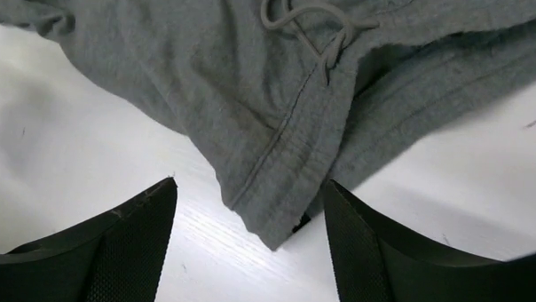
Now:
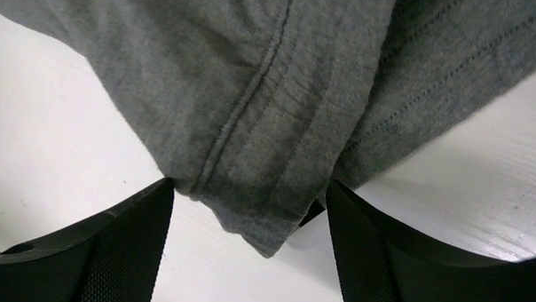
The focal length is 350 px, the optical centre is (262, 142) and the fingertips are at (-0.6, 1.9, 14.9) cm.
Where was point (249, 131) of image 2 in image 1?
[273, 162]
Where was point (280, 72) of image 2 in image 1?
[289, 133]
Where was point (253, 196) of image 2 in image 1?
[273, 200]
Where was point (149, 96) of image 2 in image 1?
[217, 139]
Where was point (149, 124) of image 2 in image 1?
[217, 153]
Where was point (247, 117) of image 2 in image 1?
[272, 154]
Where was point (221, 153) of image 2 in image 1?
[257, 173]
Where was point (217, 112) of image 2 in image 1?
[257, 149]
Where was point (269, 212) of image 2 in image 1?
[281, 212]
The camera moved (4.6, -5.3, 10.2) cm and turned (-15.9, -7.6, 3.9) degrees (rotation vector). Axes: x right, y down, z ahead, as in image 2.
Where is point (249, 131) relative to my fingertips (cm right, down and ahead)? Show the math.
Match in image 1: (273, 162)
Lens distortion: small
Corrected for the turn = (273, 162) rotated by (15.9, 7.6, -3.9) degrees = (319, 61)
Shift in x = 319 − 249 = 70 px
Pixels from centre = 319 − 262 = 57 px
Depth = (focal length × move right − pixels from centre × move ahead) ÷ shift = (350 × 4.6 − 57 × 10.2) ÷ 70 = (1610 − 581.4) ÷ 70 = 1028.6 ÷ 70 = 14.7 cm
Right of the camera = (x − centre x) × depth ÷ focal length = (249 − 262) × 14.7 ÷ 350 = -0.5 cm
Down from the camera = (y − centre y) × depth ÷ focal length = (131 − 142) × 14.7 ÷ 350 = -0.5 cm
From the fingertips = (right, down, depth) − fingertips = (-0.5, -0.5, 14.7) − (-0.6, 1.9, 14.9) = (0.1, -2.4, -0.2) cm
Between the fingers? no
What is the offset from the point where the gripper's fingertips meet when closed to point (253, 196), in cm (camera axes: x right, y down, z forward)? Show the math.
Match in image 1: (273, 200)
Lens distortion: small
Corrected for the turn = (273, 200) rotated by (15.9, 7.6, -3.9) degrees = (321, 100)
Shift in y = 100 − 196 = -96 px
Pixels from centre = 100 − 142 = -42 px
Depth = (focal length × move down − pixels from centre × move ahead) ÷ shift = (350 × (-5.3) − (-42) × 10.2) ÷ (-96) = (-1855 − (-428.4)) ÷ (-96) = -1426.6 ÷ (-96) = 14.9 cm
Right of the camera = (x − centre x) × depth ÷ focal length = (253 − 262) × 14.9 ÷ 350 = -0.4 cm
Down from the camera = (y − centre y) × depth ÷ focal length = (196 − 142) × 14.9 ÷ 350 = 2.3 cm
From the fingertips = (right, down, depth) − fingertips = (-0.4, 2.3, 14.9) − (-0.6, 1.9, 14.9) = (0.2, 0.4, 0.0) cm
Between the fingers? yes
